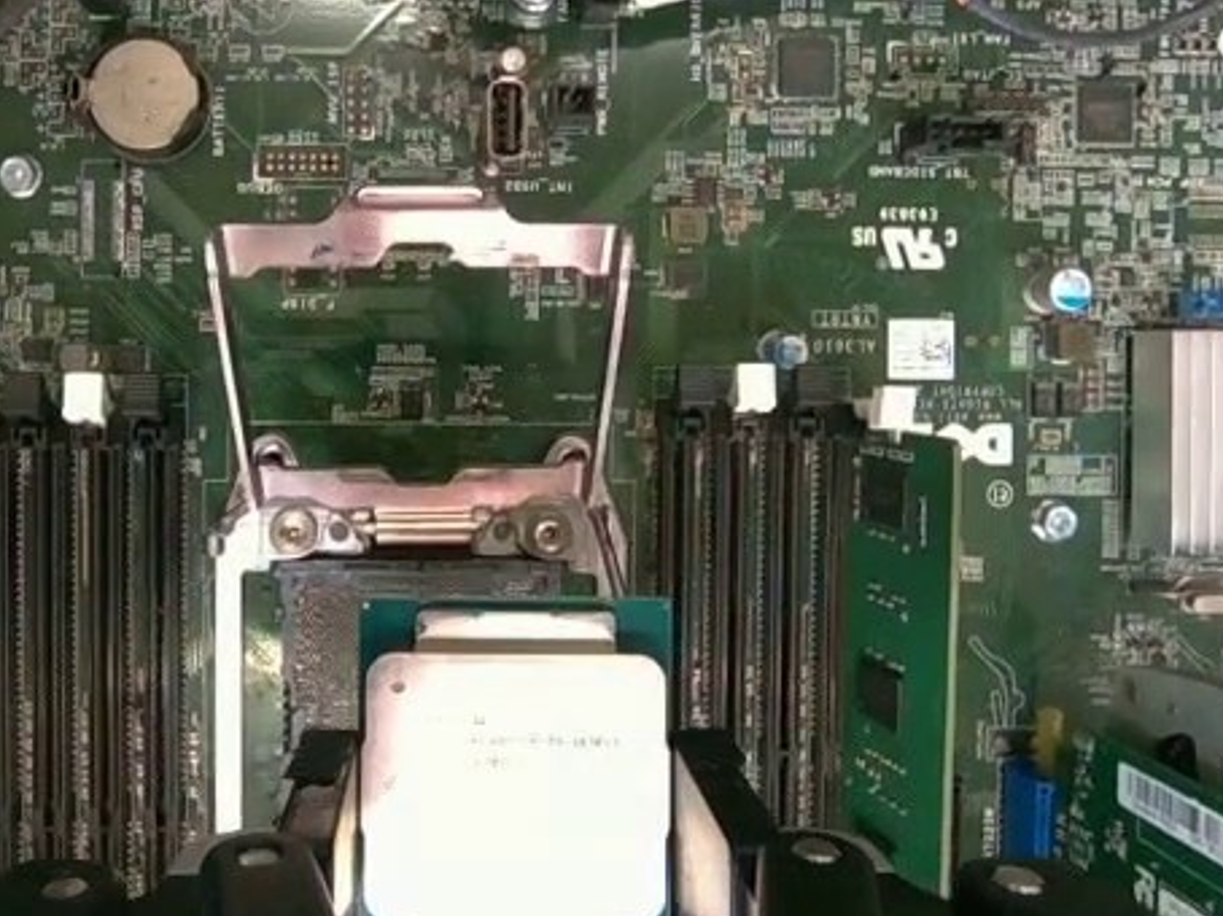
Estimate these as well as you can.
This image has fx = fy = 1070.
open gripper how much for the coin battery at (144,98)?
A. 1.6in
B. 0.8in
B

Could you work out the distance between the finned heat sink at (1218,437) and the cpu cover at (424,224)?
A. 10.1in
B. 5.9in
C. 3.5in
B

